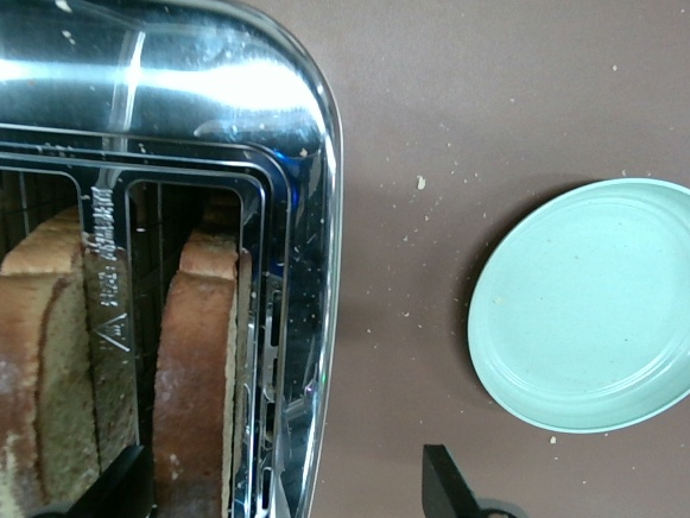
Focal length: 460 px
The plate located at <581, 308>: lateral and vertical shift needed to align the TCP? Measure in inches. Answer in JSON. Count right and up as positive.
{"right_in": 8.3, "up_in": 1.0}

The toaster located at <121, 106>: lateral and vertical shift needed to align the TCP? Measure in inches. Answer in JSON. Use signs: + is right and up.
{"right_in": -1.8, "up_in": 4.5}

How far back from the lens is the plate located at <581, 308>? Measure in inches. Answer in JSON.
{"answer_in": 13.7}

